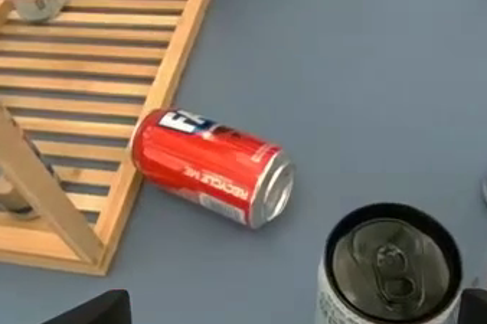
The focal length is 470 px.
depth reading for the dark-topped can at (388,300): 7.3 inches
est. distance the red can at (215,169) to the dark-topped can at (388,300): 7.5 inches
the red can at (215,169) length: 5.2 inches
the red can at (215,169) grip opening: 2.4 inches
